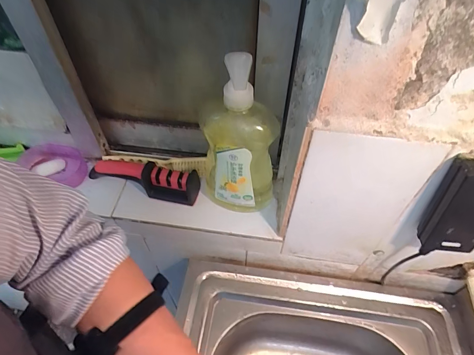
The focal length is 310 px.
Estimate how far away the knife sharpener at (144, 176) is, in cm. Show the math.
Endpoints: (92, 168), (200, 189)
True span ~ 19.8 cm
Span in the image = sqrt((200 - 92)**2 + (189 - 168)**2) = 110 px
Depth = focal length * true span / span in the image = 310 * 19.8 / 110 = 55.8 cm
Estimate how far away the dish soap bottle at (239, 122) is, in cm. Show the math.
Endpoints: (239, 52), (239, 211)
True span ~ 22.7 cm
Span in the image = 211 - 52 = 159 px
Depth = focal length * true span / span in the image = 310 * 22.7 / 159 = 44.3 cm
